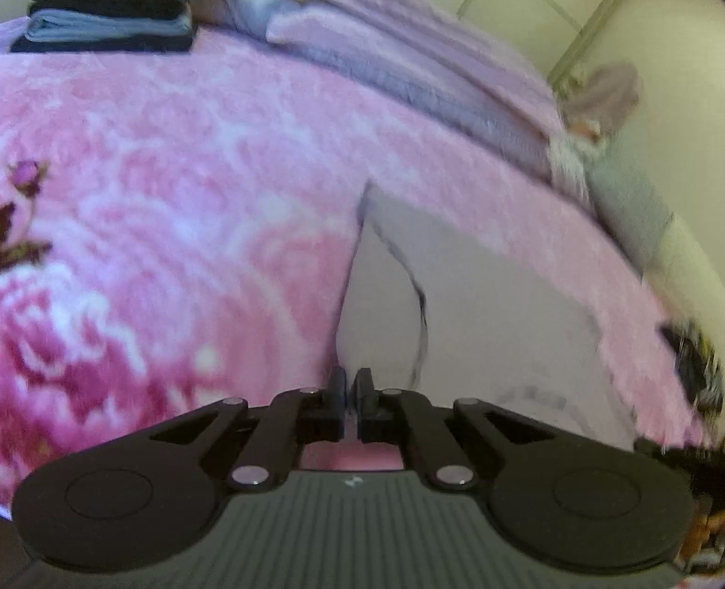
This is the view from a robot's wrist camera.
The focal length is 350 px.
* **3D distance between the pink floral blanket located at (185,189) and the white garment located at (485,311) (inches):** 10
* **range the lilac pillow located at (410,63) to the spot at pixel (361,7) (inches):** 6
* **distance camera to the lilac pillow located at (410,63) (inches):** 24
* **greater camera distance (the spot at pixel (636,181), the spot at pixel (161,252)):** spot at pixel (636,181)
* **camera depth of the white garment located at (485,311) (inches):** 11
